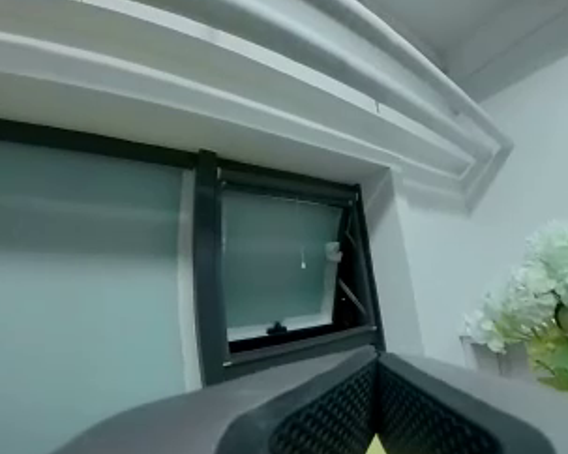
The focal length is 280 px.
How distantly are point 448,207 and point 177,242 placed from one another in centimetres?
169.5

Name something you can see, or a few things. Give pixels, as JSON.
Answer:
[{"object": "flowers", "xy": [555, 280]}]

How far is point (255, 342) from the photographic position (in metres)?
1.446

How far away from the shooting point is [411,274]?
50.06 inches

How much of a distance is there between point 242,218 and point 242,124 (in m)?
0.514

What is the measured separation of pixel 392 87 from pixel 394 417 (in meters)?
1.335

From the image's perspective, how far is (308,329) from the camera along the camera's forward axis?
5.299ft

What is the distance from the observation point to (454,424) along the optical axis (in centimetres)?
5.4

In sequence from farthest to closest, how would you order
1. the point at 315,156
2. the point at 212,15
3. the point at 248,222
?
the point at 248,222 > the point at 315,156 > the point at 212,15

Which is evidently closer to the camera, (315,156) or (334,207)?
(315,156)

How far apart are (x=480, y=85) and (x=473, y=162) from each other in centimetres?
70.9

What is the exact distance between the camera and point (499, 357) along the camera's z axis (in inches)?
60.32

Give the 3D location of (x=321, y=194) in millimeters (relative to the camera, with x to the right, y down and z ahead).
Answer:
(197, -178, 1518)

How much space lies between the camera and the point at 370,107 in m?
1.311

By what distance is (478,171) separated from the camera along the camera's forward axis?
181.2cm

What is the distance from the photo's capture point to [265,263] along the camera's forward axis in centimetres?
150.9

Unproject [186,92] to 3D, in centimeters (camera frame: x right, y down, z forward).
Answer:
(-36.2, -46.3, 97.6)

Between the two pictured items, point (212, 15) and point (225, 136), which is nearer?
point (212, 15)
